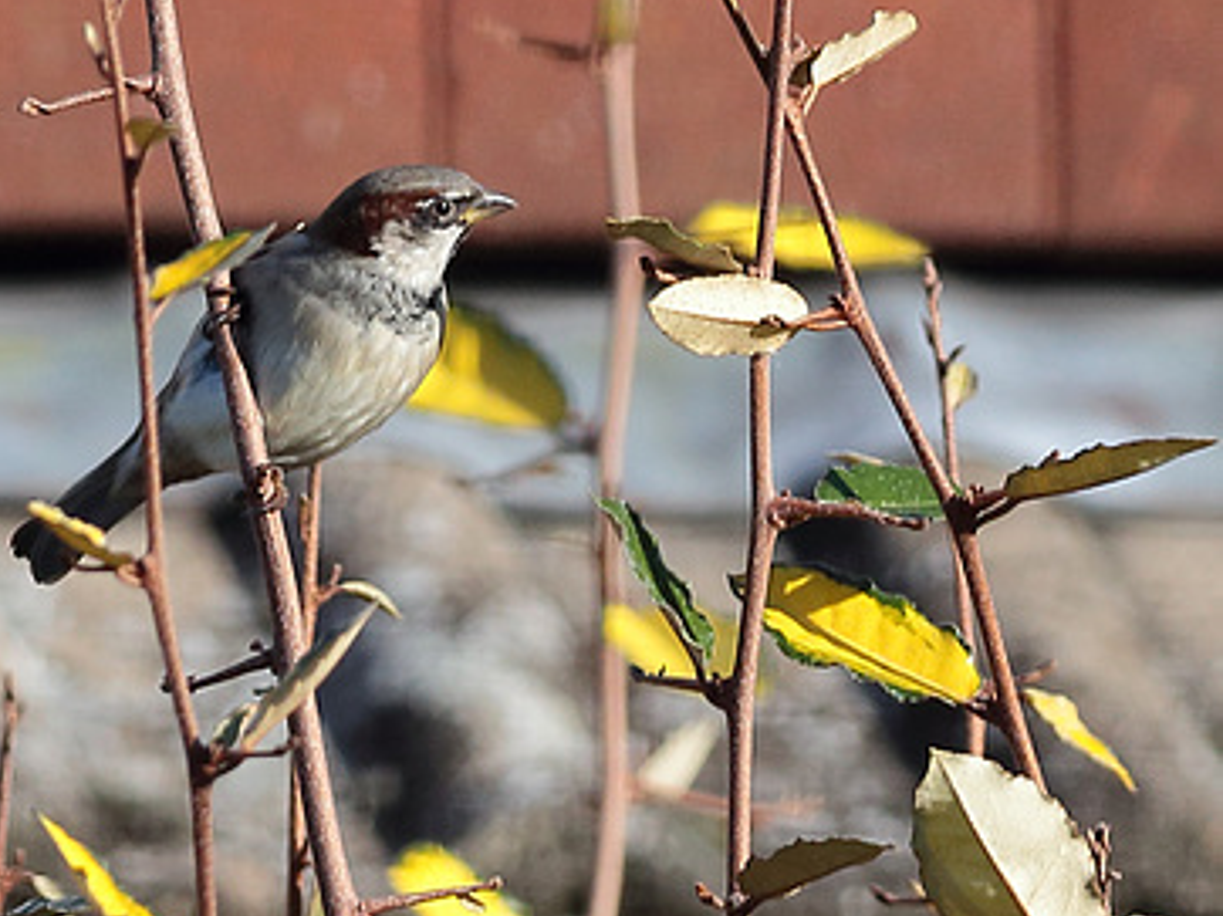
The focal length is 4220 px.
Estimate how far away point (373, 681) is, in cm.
142.6
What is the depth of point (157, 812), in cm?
138.0
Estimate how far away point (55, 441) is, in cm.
160.5
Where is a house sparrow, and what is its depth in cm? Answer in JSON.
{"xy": [302, 343], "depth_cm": 110.8}
